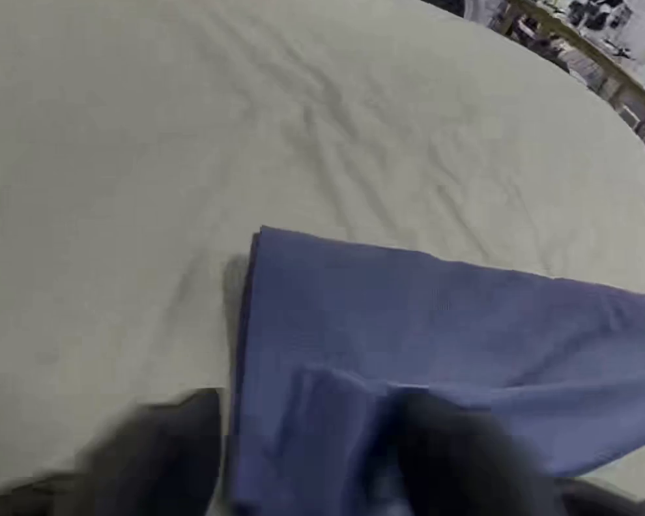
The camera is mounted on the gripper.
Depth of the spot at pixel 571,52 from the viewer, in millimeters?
Roughly 3376 mm.
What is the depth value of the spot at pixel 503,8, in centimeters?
Maybe 130.8 cm.
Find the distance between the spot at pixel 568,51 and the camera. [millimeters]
That's 3368 mm.
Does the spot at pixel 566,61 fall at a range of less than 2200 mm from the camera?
No
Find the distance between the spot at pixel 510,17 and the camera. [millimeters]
The camera is 1356 mm from the spot at pixel 510,17.
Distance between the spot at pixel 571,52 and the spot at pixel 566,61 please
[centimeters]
My estimate is 14.9 cm.
